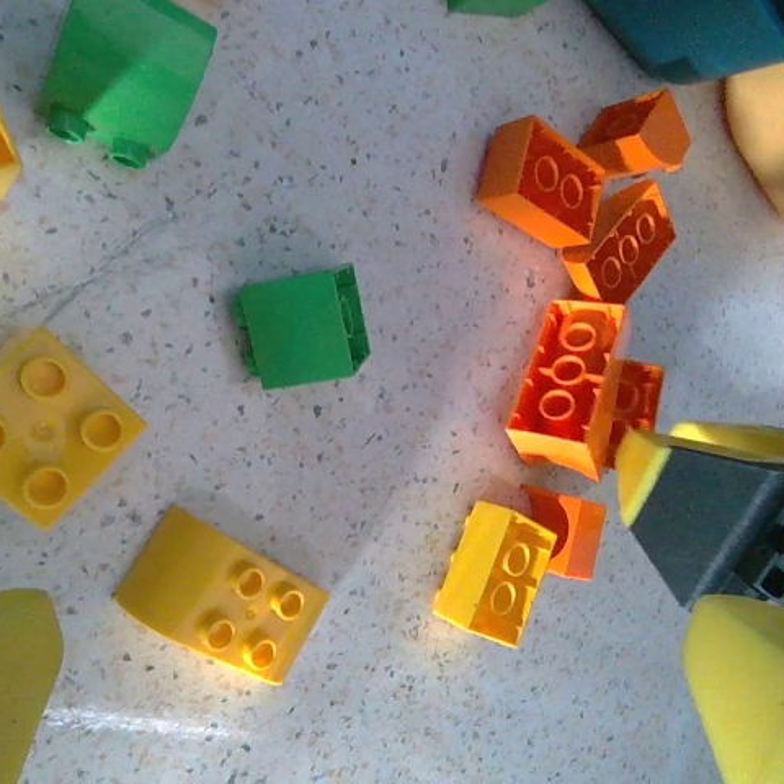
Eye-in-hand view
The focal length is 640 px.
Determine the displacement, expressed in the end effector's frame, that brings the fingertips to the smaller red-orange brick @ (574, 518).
Right by 8.1cm, down by 8.7cm, forward by 13.6cm
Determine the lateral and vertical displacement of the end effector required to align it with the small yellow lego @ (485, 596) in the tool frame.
Right by 4.3cm, down by 10.4cm
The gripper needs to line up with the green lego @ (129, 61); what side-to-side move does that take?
Left by 5.7cm
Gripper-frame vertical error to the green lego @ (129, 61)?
Up by 7.5cm
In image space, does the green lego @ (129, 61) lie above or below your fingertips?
Above
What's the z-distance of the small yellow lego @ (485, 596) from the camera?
23.7cm
